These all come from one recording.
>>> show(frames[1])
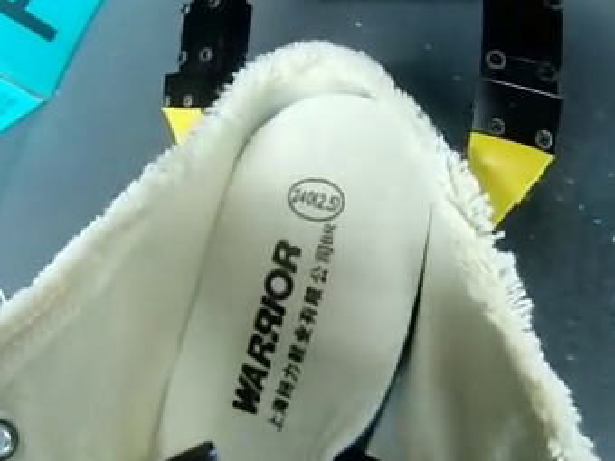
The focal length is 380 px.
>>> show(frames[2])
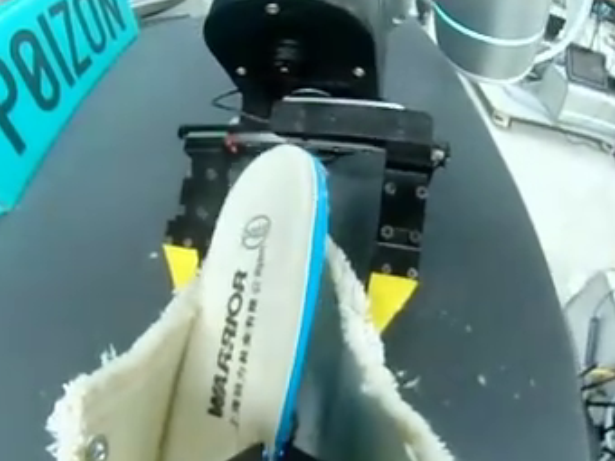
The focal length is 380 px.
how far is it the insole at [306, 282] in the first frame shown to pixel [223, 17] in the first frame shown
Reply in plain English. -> The insole at [306, 282] in the first frame shown and pixel [223, 17] in the first frame shown sit about 9cm from each other.
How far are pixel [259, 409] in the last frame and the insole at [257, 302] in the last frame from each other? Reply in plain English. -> The vector from pixel [259, 409] in the last frame to the insole at [257, 302] in the last frame has a length of 3cm.
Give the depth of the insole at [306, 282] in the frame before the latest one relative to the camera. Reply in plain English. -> The z-distance from the camera to the insole at [306, 282] in the frame before the latest one is 10cm.
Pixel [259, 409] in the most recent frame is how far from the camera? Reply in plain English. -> Measured from the camera, pixel [259, 409] in the most recent frame is 10cm away.
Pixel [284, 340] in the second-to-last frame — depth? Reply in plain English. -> Pixel [284, 340] in the second-to-last frame appears at a camera distance of 10cm.
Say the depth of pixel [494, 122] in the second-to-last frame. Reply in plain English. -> Pixel [494, 122] in the second-to-last frame sits 8cm from the camera.
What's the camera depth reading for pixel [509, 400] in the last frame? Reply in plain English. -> The distance between the lens and pixel [509, 400] in the last frame is 16cm.
